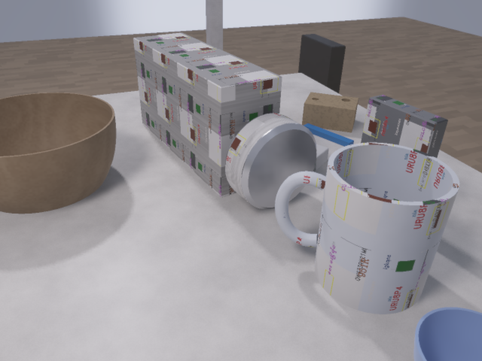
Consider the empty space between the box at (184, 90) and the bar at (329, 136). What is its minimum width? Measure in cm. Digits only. 11
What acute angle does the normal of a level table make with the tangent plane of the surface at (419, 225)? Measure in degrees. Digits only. 0
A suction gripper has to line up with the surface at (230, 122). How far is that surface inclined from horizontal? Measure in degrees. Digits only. 90
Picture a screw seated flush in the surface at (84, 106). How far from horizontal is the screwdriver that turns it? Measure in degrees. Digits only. 3
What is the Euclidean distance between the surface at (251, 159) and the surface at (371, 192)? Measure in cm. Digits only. 10
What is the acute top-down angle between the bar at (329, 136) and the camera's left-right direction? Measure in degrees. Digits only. 46
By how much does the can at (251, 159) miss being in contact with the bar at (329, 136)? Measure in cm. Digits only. 12
